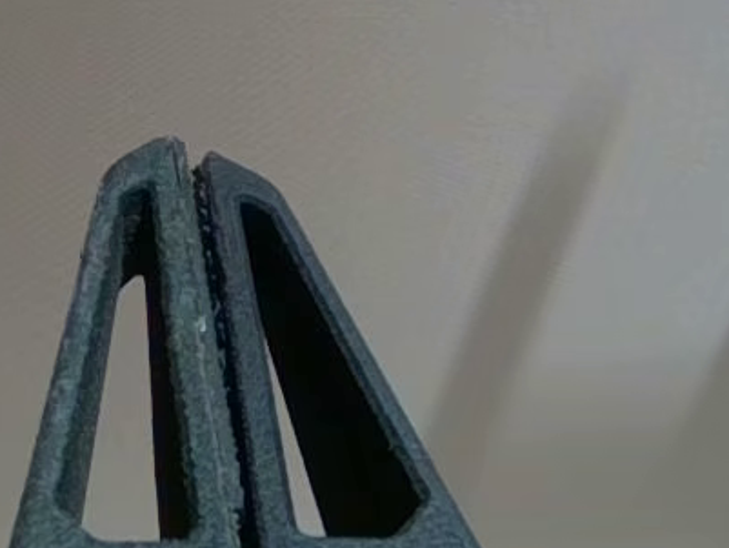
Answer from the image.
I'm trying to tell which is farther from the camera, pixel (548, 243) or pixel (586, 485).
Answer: pixel (586, 485)
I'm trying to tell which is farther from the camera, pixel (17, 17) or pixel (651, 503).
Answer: pixel (651, 503)
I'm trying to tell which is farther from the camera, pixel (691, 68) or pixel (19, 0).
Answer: pixel (691, 68)
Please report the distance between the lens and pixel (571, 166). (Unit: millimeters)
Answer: around 495 mm
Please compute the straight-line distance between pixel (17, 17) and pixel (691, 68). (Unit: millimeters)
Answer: around 248 mm
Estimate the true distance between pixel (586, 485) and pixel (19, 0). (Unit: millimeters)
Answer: around 395 mm
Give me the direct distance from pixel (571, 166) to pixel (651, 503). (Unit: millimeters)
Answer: around 245 mm
